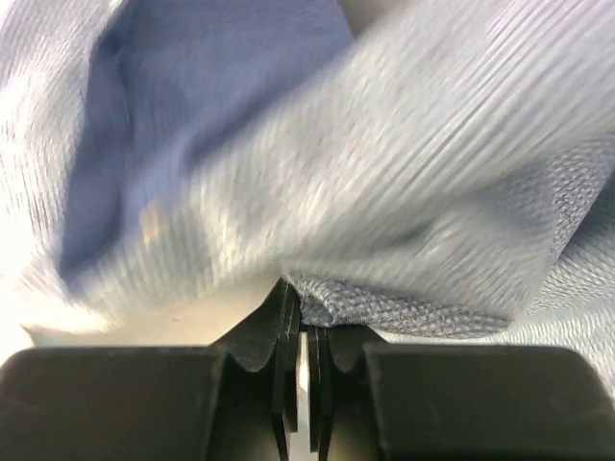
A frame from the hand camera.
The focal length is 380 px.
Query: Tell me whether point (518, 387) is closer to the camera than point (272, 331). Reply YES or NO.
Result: YES
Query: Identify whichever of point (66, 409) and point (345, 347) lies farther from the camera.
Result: point (345, 347)
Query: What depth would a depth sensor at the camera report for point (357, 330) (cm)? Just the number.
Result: 8.8
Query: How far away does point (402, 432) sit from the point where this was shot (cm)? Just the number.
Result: 2.9
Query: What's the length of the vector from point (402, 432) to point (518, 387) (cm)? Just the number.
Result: 1.1
